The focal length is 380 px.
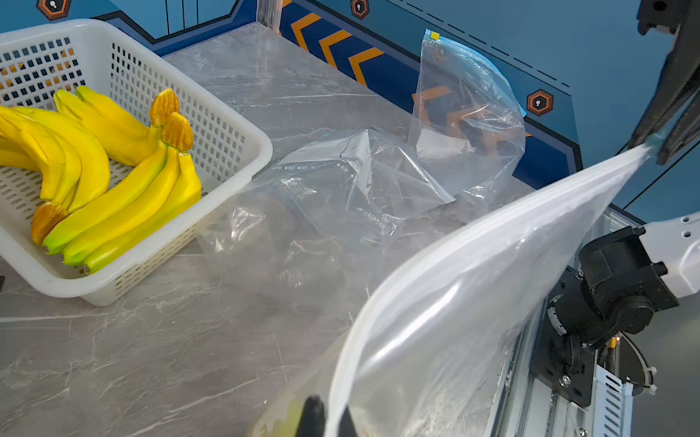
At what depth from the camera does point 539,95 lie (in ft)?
2.28

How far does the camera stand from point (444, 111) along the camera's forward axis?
24.63 inches

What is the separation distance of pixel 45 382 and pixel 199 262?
170 mm

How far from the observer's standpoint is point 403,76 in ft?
2.64

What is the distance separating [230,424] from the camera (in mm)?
351

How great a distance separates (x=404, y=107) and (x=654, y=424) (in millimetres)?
633

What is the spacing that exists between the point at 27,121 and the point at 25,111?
0.06m

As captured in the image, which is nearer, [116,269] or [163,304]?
[116,269]

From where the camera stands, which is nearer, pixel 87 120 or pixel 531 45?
pixel 87 120

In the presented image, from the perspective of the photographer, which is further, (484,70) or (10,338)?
(484,70)

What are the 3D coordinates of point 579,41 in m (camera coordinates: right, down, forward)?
(0.367, -0.268, 0.623)

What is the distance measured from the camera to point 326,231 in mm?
518

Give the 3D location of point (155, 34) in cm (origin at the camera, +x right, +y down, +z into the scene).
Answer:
(-35.8, -31.7, 66.1)

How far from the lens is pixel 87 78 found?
51.5 centimetres

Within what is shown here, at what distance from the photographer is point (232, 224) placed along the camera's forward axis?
1.555 feet

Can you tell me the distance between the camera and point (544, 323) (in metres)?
0.52

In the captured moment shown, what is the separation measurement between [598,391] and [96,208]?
2.019 feet

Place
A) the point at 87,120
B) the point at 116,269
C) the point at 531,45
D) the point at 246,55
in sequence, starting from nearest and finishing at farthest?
1. the point at 116,269
2. the point at 87,120
3. the point at 531,45
4. the point at 246,55

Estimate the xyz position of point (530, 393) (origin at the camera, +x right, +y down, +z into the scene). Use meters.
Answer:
(0.208, 0.189, 0.462)

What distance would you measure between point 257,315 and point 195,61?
19.23 inches

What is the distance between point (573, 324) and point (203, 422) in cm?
44.6

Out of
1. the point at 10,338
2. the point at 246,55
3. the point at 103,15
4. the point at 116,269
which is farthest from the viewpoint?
the point at 246,55

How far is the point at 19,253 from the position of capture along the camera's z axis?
0.921ft
